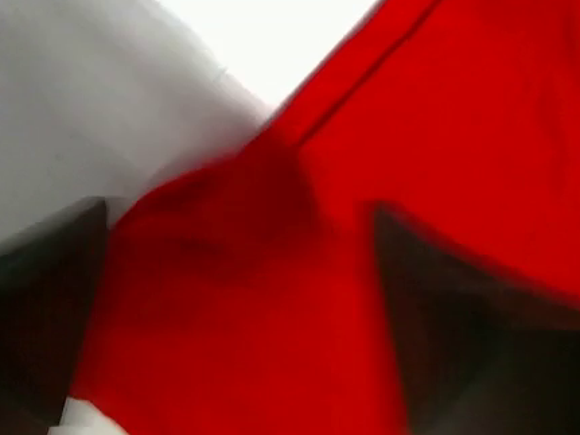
The lateral correction needed for the cloth at column 510, row 103 is to the right.
For the fingertips to be even with the cloth at column 510, row 103, the arm must advance 65mm.
